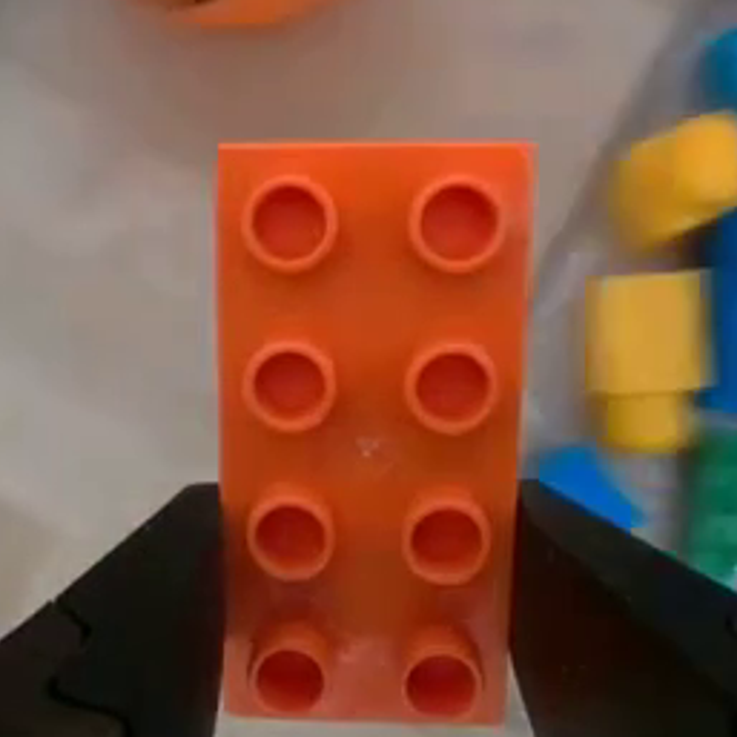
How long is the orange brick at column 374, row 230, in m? 0.061 m.
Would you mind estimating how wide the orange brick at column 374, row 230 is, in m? 0.030 m.
